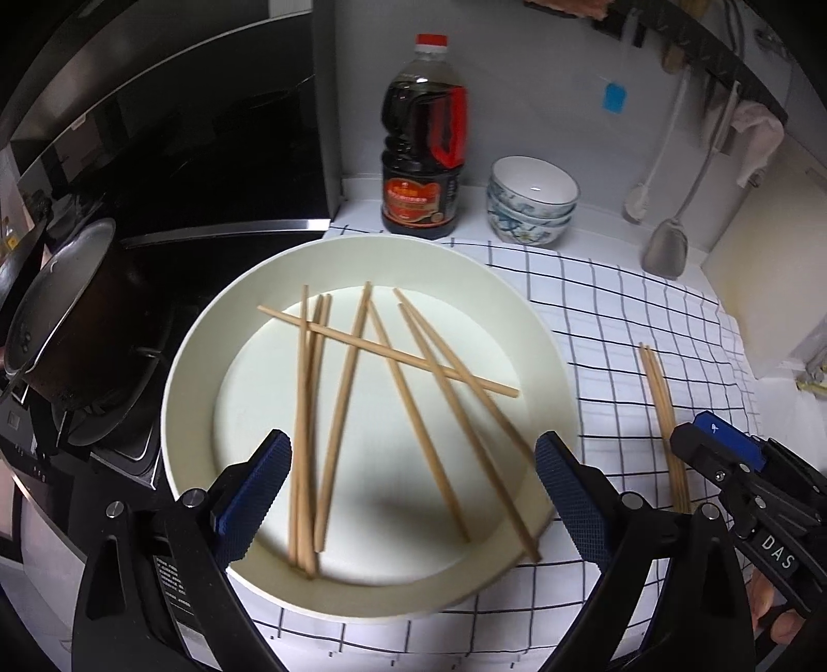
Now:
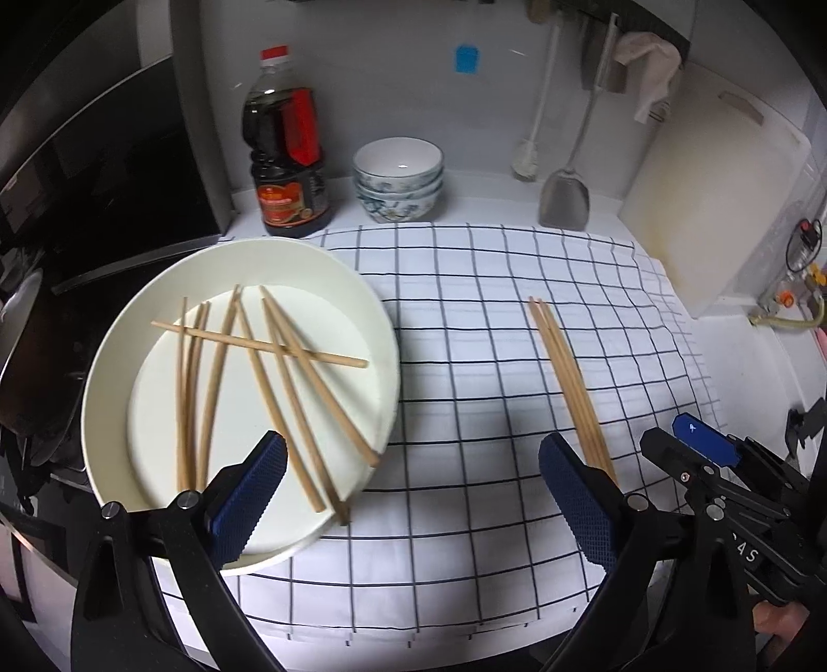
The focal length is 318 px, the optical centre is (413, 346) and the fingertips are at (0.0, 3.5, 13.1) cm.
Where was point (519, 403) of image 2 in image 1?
[629, 444]
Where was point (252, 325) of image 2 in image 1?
[388, 332]
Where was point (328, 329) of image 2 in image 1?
[477, 350]
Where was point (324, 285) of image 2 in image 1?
[473, 301]
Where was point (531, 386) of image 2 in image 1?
[639, 429]
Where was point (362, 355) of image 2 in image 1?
[513, 384]
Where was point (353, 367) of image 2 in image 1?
[507, 396]
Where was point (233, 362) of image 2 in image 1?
[367, 371]
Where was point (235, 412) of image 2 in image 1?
[372, 429]
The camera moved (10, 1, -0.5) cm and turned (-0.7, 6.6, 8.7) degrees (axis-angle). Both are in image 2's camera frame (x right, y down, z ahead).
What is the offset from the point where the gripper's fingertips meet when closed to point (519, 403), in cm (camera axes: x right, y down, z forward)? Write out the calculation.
Match in image 1: (629, 444)
Lens distortion: too large to triangulate
Depth ≈ 28.1 cm
Right of the camera ≈ 9.8 cm
Down from the camera ≈ 5.4 cm
Offset = (right, down, depth) - fingertips = (9.8, 5.4, 28.1) - (0.0, 3.5, 13.1) = (9.8, 1.9, 15.0) cm
Between the fingers? no
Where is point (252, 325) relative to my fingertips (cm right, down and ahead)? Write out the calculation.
Match in image 1: (388, 332)
Lens distortion: too large to triangulate
Depth ≈ 27.9 cm
Right of the camera ≈ -15.6 cm
Down from the camera ≈ -2.0 cm
Offset = (right, down, depth) - fingertips = (-15.6, -2.0, 27.9) - (0.0, 3.5, 13.1) = (-15.6, -5.5, 14.8) cm
Between the fingers? no
